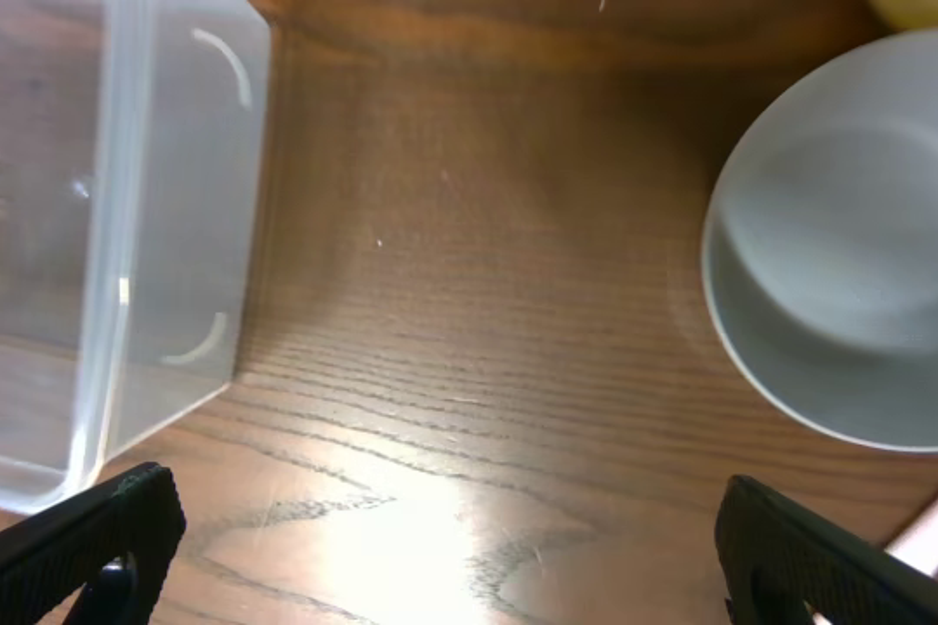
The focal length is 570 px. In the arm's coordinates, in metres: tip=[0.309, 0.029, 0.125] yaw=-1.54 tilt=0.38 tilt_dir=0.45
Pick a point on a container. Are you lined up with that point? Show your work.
Container: at (75, 105)
Where the gripper would land: (495, 367)
Gap right in the image ≈ -0.188 m
Gap up in the image ≈ 0.112 m
Image right, in the arm's axes = (cos(yaw), sin(yaw)) = (cos(-1.54), sin(-1.54)) = (0.031, -1.000)
Image up, in the arm's axes = (-sin(yaw), cos(yaw)) = (1.000, 0.031)
Move = gap right × image right + gap up × image up = -0.188 × (0.031, -1.000) + 0.112 × (1.000, 0.031) = (0.106, 0.191) m
Target = tip + move = (0.309, 0.029) + (0.106, 0.191) = (0.415, 0.220) m
Distance to move = √(0.106² + 0.191²) = 0.218 m
Lined up (within 0.02 m)? 0.218 ≥ 0.02, so no
